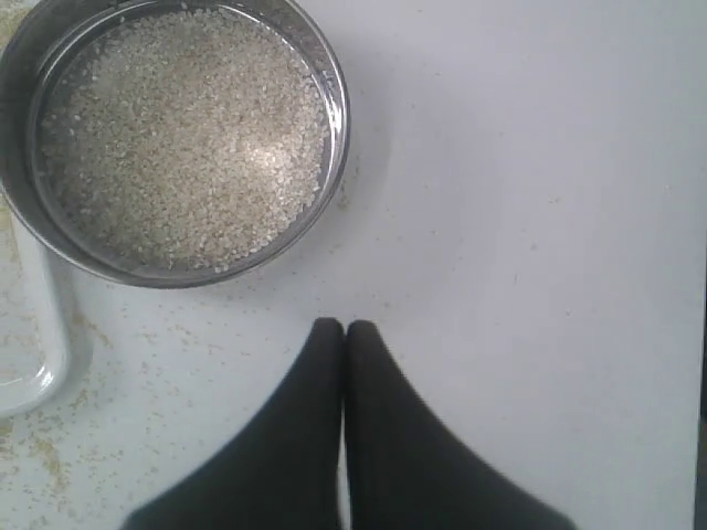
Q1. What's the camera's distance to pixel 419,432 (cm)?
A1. Somewhere near 8.4 centimeters.

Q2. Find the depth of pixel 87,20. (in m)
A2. Roughly 0.355 meters from the viewpoint.

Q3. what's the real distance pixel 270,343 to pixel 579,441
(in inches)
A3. roughly 8.5 inches

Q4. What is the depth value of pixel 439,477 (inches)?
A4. Somewhere near 2.8 inches.

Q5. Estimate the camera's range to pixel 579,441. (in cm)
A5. 36.7 centimeters from the camera.

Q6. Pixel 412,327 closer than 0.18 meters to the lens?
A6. No

